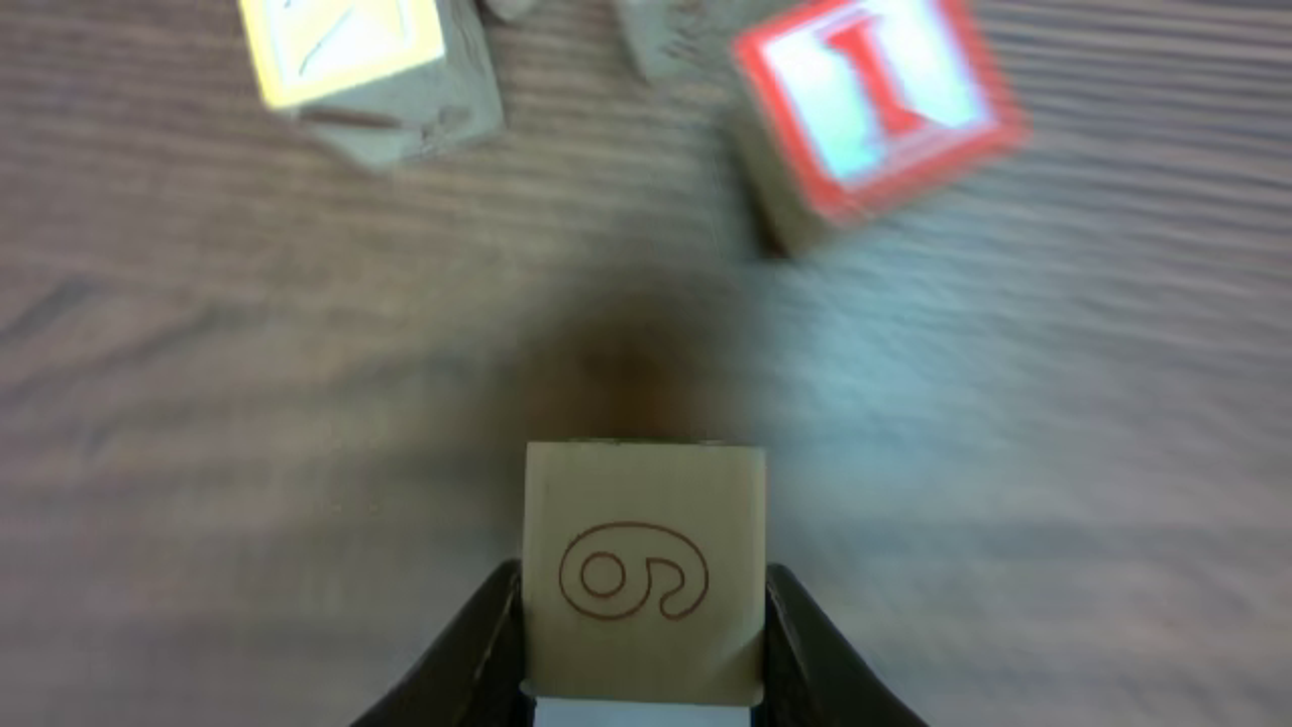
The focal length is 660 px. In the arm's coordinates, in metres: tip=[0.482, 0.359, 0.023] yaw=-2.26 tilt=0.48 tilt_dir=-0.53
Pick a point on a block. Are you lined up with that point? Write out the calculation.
Block: at (642, 578)
Spot straight below the gripper: (638, 601)
Error right in the picture ≈ 0.003 m
Error up in the picture ≈ 0.008 m
Picture right, in the arm's axes = (cos(yaw), sin(yaw)) = (cos(-2.26), sin(-2.26)) = (-0.636, -0.772)
Picture up, in the arm's axes = (-sin(yaw), cos(yaw)) = (0.772, -0.636)
Move = error right × picture right + error up × picture up = 0.003 × (-0.636, -0.772) + 0.008 × (0.772, -0.636) = (0.004, -0.007) m
Goal = tip + move = (0.482, 0.359) + (0.004, -0.007) = (0.486, 0.352) m
Length of the move = √(0.004² + (-0.007)²) = 0.008 m
Lined up (within 0.02 m)? 0.008 < 0.02, so yes
